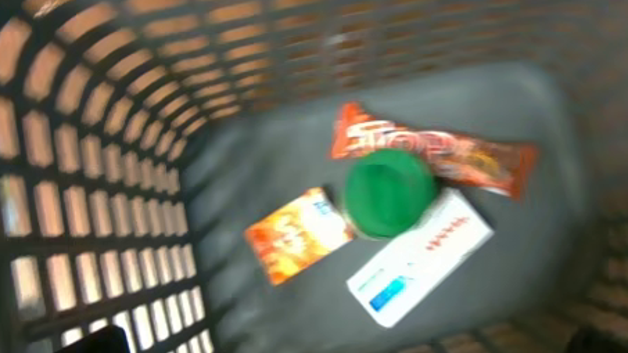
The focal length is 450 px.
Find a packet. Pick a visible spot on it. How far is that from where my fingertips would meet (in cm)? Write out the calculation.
Where the fingertips would meet: pixel (341, 352), depth ~ 9.5 cm
Packet: pixel (491, 165), depth ~ 40.2 cm
Ahead = object depth - fingertip depth = 40.2 - 9.5 = 30.7 cm
Right of the fingertips ~ 13.1 cm
Down from the fingertips ~ -5.8 cm
Straight-line distance = sqrt(ahead**2 + right**2 + down**2) = sqrt(30.7**2 + 13.1**2 + (-5.8)**2) = 33.9 cm
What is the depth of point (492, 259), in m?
0.40
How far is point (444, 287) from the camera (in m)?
0.40
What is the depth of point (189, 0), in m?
0.23
